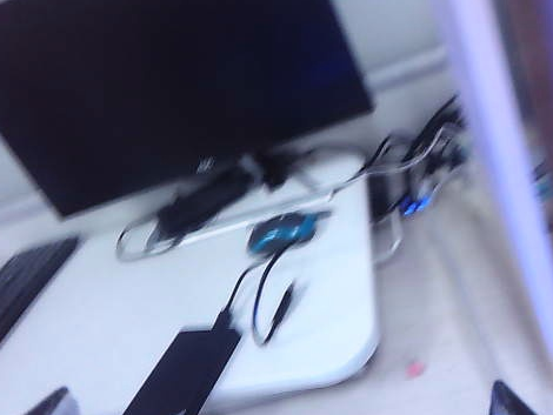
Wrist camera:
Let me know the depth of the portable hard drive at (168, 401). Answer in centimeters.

50.7

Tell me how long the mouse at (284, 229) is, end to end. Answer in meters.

0.115

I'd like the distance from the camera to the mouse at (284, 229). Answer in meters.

0.675

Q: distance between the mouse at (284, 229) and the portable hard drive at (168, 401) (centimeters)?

24.1

